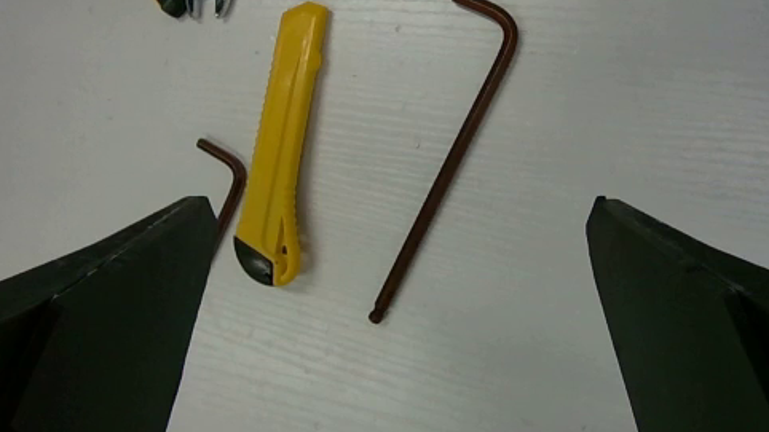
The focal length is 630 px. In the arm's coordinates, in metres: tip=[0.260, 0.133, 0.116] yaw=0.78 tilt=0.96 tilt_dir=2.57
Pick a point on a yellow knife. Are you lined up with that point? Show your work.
Yellow knife: pixel (284, 134)
Where the gripper would land, going straight down: (486, 194)
Gap right in the image: about -0.086 m
Gap up in the image: about 0.026 m
Image right, in the arm's axes = (cos(yaw), sin(yaw)) = (cos(0.78), sin(0.78)) = (0.711, 0.703)
Image up, in the arm's axes = (-sin(yaw), cos(yaw)) = (-0.703, 0.711)
Move = gap right * image right + gap up * image up = -0.086 * (0.711, 0.703) + 0.026 * (-0.703, 0.711) = (-0.079, -0.042) m
Target = tip + move = (0.260, 0.133) + (-0.079, -0.042) = (0.181, 0.091) m
Length of the move = sqrt((-0.079)^2 + (-0.042)^2) = 0.089 m
Lined up (within 0.02 m)? 0.089 >= 0.02, so no
